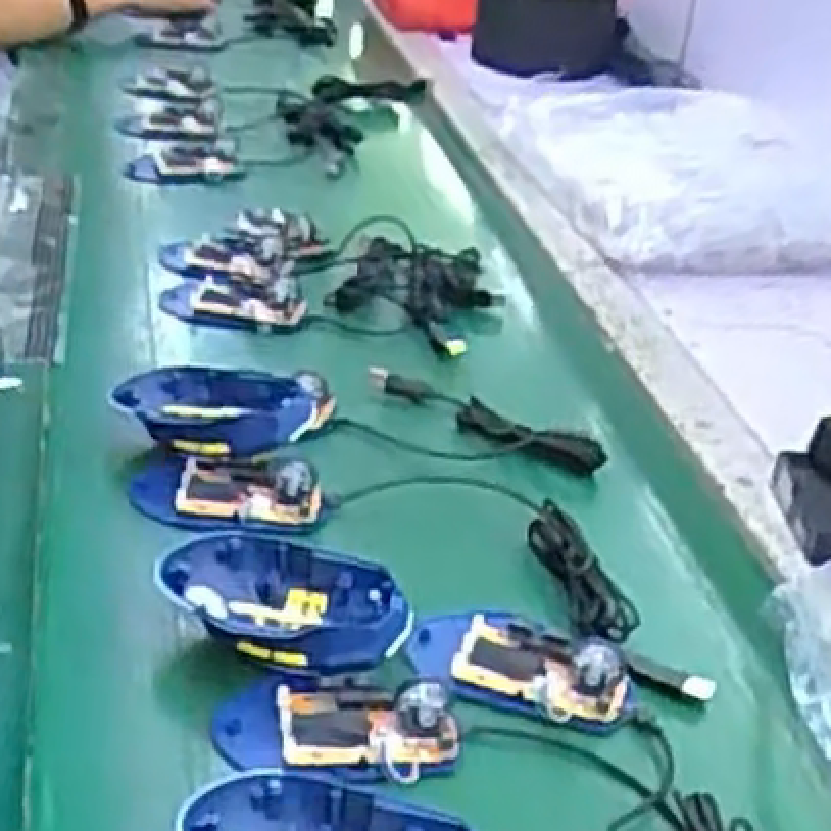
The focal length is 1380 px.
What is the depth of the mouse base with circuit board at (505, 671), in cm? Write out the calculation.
Endpoints: (412, 633), (630, 698)
Physical size ~ 11.0 cm
Size in the image = sqrt((630 - 412)**2 + (698 - 633)**2) = 227 px
Distance from the camera = focal length * physical size / size in the image = 1380 * 11.0 / 227 = 66.9 cm
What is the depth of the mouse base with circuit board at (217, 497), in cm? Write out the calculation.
Endpoints: (128, 491), (327, 497)
Physical size ~ 11.3 cm
Size in the image = sqrt((327 - 128)**2 + (497 - 491)**2) = 199 px
Distance from the camera = focal length * physical size / size in the image = 1380 * 11.3 / 199 = 78.4 cm
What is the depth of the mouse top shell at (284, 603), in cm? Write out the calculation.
Endpoints: (156, 571), (409, 634)
Physical size ~ 12.9 cm
Size in the image = sqrt((409 - 156)**2 + (634 - 571)**2) = 261 px
Distance from the camera = focal length * physical size / size in the image = 1380 * 12.9 / 261 = 68.2 cm
